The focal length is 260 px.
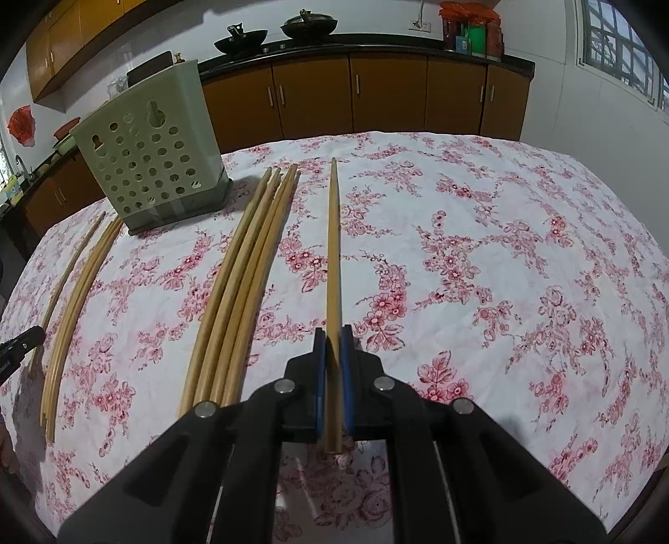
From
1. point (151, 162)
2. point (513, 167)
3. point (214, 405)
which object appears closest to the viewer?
point (214, 405)

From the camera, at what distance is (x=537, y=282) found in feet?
0.46

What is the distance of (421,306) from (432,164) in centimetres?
19.1

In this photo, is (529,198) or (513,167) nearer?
(529,198)

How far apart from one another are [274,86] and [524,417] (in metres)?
1.41

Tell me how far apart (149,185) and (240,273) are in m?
0.14

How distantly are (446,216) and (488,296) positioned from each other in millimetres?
82

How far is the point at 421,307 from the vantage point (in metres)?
0.14

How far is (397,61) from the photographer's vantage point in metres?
0.94

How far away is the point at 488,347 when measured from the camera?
11.8cm

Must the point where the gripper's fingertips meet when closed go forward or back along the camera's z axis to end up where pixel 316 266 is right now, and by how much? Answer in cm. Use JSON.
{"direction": "forward", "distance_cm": 3.8}

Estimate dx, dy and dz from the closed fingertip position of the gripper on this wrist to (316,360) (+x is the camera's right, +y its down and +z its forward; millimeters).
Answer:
(-7, -3, -36)

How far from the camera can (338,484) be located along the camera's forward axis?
0.08 m

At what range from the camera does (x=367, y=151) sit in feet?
0.92

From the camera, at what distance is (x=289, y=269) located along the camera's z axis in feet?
0.55

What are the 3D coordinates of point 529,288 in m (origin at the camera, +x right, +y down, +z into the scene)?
(0.135, 0.011, 0.138)

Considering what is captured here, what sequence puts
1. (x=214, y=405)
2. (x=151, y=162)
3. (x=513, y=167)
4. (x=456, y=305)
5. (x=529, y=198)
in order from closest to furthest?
1. (x=214, y=405)
2. (x=456, y=305)
3. (x=151, y=162)
4. (x=529, y=198)
5. (x=513, y=167)

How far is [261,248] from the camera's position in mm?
176

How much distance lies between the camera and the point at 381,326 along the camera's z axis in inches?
5.33

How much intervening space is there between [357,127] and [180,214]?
127.8 cm

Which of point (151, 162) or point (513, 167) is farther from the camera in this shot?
point (513, 167)

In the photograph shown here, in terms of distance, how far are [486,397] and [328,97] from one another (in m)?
1.38

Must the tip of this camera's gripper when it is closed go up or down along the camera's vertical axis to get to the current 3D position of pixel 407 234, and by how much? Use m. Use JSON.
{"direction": "up", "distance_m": 0.065}

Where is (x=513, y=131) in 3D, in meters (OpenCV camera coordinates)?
(1.196, -0.939, 1.192)

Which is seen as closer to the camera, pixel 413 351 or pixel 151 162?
pixel 413 351

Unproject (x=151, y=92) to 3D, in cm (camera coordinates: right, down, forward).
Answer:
(-13.9, -13.8, 12.1)

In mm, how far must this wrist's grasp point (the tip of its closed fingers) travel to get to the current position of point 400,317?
39
